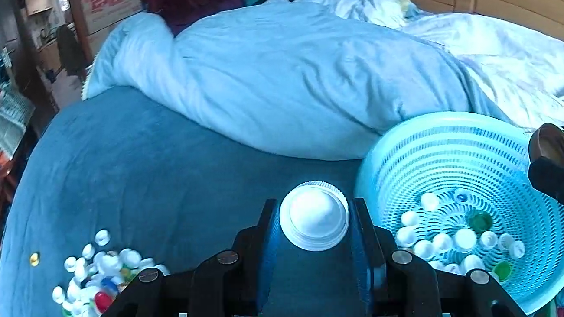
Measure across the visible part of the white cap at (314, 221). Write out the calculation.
Actual size ≈ 3.0 cm
Edges: (314, 181), (314, 251)
Size in the image = 251 - 181 = 70 px
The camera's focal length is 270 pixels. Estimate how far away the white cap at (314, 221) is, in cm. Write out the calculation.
Distance = focal length · actual size / size in the image = 270 · 3.0 / 70 = 11.6 cm
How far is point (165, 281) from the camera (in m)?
0.066
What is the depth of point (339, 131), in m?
0.547
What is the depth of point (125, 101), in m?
0.822
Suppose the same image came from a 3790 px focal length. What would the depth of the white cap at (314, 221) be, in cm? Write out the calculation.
Distance = focal length · actual size / size in the image = 3790 · 3.0 / 70 = 162.4 cm
